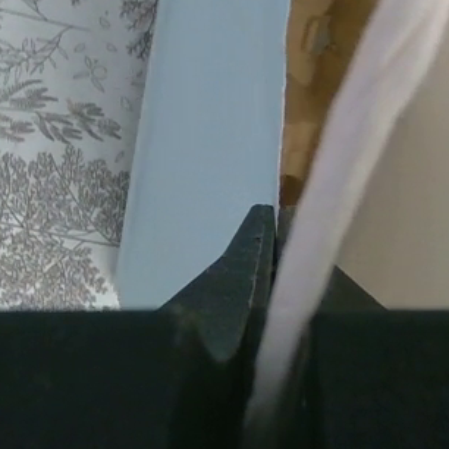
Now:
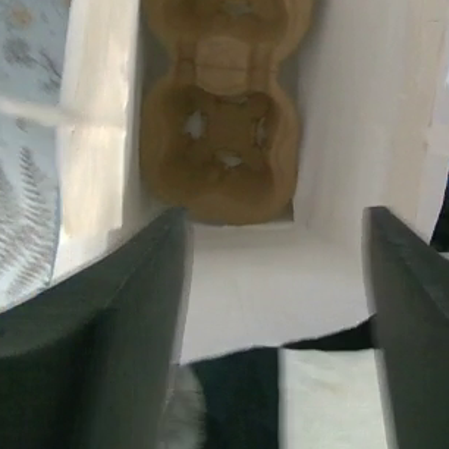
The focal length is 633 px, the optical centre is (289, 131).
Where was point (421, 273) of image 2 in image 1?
on the gripper
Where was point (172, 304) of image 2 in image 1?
on the gripper
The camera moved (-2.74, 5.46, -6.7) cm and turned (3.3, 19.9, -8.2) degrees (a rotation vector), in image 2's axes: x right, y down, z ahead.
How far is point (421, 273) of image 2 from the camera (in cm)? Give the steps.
Match in image 1: it moves with the camera, so can't triangulate
Estimated depth ≈ 9.9 cm
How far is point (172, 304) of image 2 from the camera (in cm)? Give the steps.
Match in image 1: it moves with the camera, so can't triangulate
Estimated depth ≈ 12.5 cm
